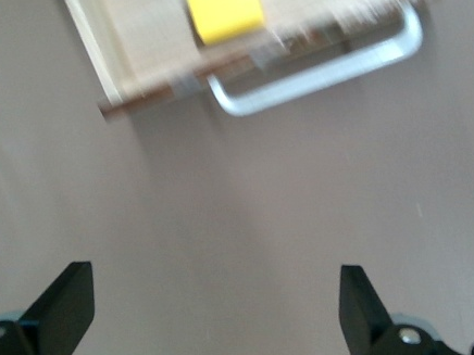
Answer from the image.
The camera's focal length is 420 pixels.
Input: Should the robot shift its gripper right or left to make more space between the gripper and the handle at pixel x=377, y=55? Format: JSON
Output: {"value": "left"}
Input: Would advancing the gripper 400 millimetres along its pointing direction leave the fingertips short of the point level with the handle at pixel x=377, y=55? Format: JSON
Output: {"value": false}
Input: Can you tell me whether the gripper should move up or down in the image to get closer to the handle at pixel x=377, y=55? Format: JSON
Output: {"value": "up"}
